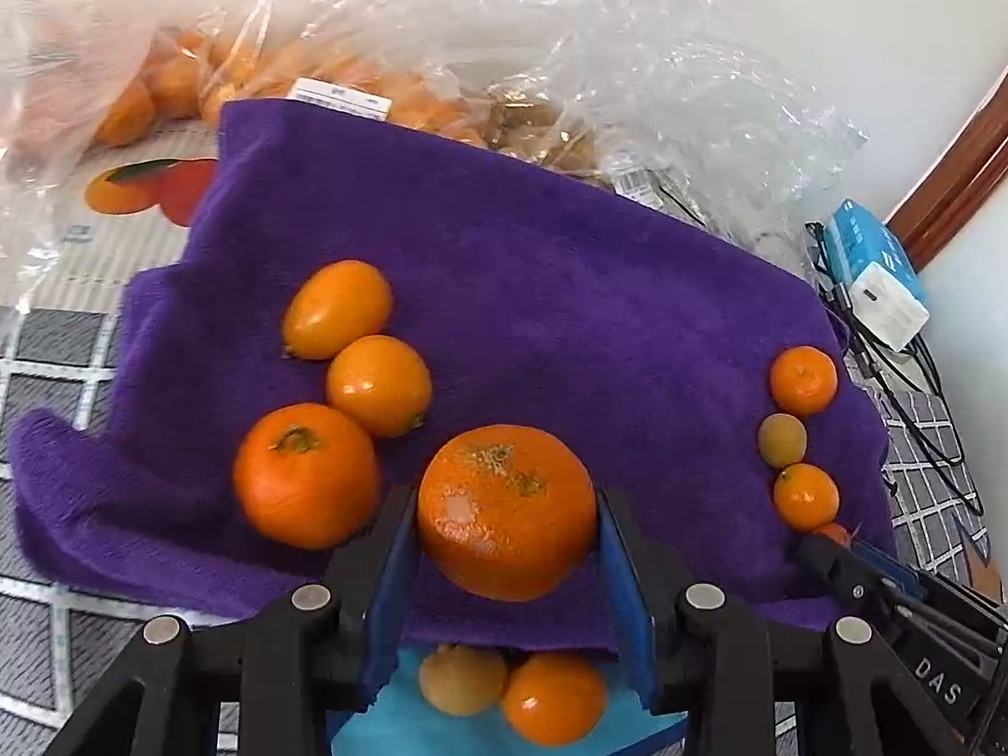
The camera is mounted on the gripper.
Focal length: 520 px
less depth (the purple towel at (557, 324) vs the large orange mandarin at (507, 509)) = The large orange mandarin.
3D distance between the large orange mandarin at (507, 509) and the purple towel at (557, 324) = 14.2 cm.
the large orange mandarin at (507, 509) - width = 3.7 cm.
